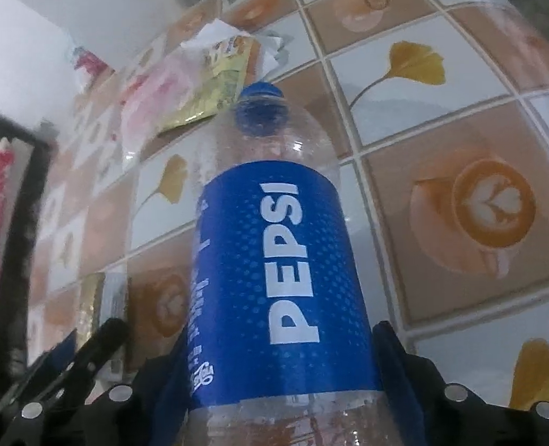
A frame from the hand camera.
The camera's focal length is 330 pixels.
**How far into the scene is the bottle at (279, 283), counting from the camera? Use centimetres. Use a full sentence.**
Looking through the camera, the bottle at (279, 283) is about 8.7 centimetres away.

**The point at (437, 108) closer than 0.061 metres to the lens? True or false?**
False.

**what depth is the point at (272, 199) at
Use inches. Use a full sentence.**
The estimated depth of the point at (272, 199) from the camera is 4.0 inches.

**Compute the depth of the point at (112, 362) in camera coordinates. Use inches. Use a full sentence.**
Measured from the camera, the point at (112, 362) is 7.1 inches away.

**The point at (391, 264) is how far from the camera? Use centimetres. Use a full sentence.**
The point at (391, 264) lies at roughly 11.9 centimetres from the camera.

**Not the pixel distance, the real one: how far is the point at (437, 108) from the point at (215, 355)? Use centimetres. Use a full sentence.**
The distance from the point at (437, 108) to the point at (215, 355) is 13.8 centimetres.

